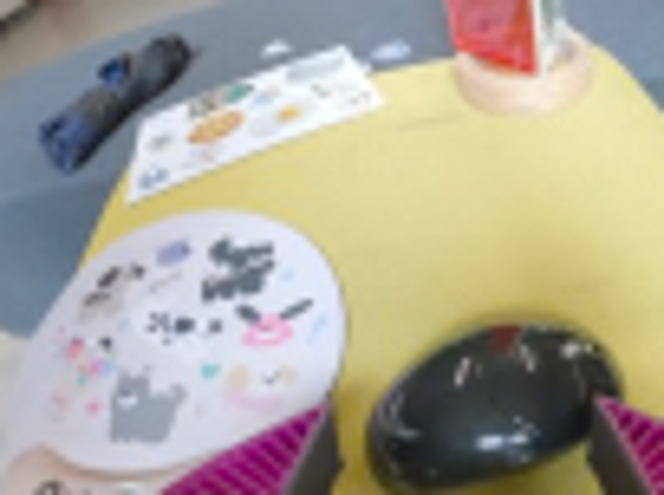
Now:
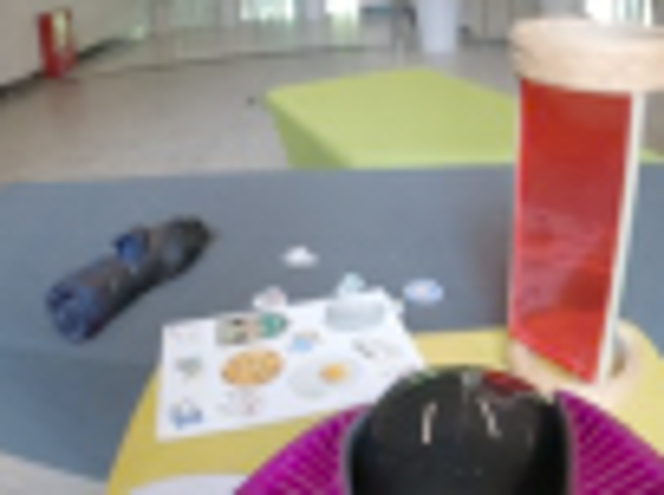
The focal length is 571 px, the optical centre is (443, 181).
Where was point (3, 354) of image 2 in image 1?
[11, 213]
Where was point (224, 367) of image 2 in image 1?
[190, 134]
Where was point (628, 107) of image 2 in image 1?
out of view
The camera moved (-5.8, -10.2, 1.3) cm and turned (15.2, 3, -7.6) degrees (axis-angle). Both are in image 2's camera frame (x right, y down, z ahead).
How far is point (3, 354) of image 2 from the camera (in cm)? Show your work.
Match in image 1: (11, 213)
Lens distortion: too large to triangulate
Depth ≈ 50.7 cm
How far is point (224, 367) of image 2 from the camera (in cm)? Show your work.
Match in image 1: (190, 134)
Lens distortion: too large to triangulate
Depth ≈ 41.5 cm
